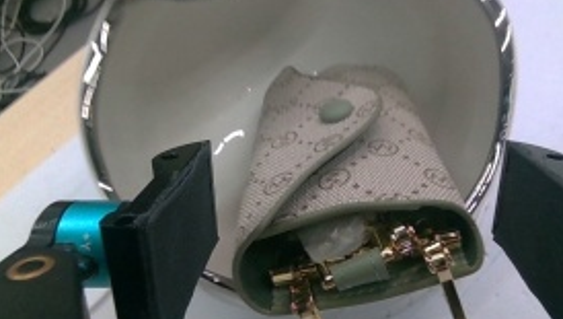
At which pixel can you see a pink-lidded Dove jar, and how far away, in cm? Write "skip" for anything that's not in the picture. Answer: skip
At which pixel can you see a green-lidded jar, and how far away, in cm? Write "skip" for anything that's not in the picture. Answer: skip
